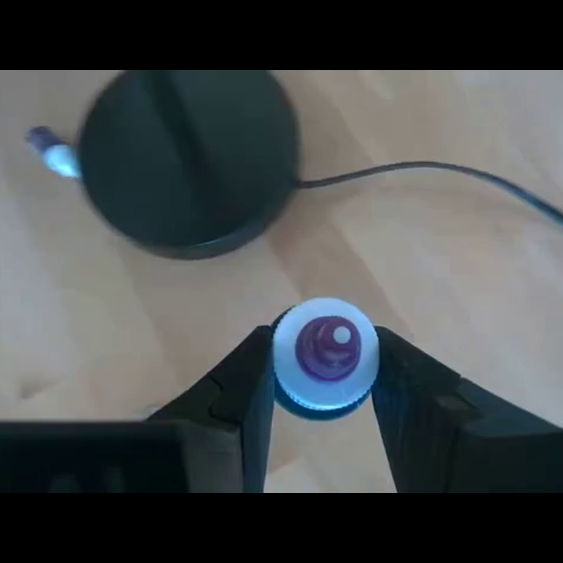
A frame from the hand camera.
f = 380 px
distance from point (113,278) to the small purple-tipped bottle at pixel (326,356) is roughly 8.3 in
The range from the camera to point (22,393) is 9.6 in.
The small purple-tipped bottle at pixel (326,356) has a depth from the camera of 3.6 in.
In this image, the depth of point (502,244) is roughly 9.8 in.
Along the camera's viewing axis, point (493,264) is 9.7 in out.
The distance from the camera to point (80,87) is 11.8 in.
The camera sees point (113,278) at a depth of 10.2 in.
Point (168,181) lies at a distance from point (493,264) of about 8.7 in.
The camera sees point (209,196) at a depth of 9.5 in.
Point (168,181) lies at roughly 9.6 in from the camera.
